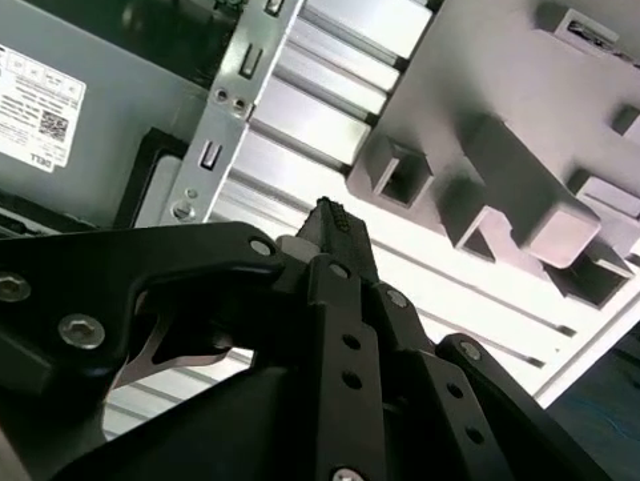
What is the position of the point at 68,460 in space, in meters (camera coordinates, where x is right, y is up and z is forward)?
(-0.034, -0.030, 0.069)

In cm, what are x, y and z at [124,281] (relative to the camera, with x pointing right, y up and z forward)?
(-3.3, -0.7, 8.8)

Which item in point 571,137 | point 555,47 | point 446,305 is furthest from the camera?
point 446,305

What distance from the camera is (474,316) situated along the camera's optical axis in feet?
1.466

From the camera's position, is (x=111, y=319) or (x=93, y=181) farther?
(x=93, y=181)

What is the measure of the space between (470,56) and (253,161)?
159 millimetres

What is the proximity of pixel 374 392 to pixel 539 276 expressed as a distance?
1.228ft

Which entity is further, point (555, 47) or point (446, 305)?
point (446, 305)

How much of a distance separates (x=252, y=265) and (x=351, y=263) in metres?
0.034

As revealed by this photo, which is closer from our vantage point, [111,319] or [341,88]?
[111,319]

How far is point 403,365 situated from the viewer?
0.346 ft

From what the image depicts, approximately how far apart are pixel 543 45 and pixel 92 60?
27.0 cm

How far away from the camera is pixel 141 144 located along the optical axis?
199mm

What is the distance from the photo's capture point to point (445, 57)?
341 millimetres

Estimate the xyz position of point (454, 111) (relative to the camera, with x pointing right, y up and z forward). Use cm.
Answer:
(8.8, 8.5, 35.7)

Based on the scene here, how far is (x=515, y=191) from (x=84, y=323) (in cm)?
24.8

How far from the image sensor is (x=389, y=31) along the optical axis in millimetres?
339

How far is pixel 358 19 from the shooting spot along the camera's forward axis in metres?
0.336

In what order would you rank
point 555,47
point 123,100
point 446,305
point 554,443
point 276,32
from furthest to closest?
point 446,305, point 555,47, point 123,100, point 276,32, point 554,443

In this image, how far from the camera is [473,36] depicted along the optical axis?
0.334 metres

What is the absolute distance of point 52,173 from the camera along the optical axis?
0.214 metres

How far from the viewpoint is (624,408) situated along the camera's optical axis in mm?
1663

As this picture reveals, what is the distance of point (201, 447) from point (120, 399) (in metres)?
0.471
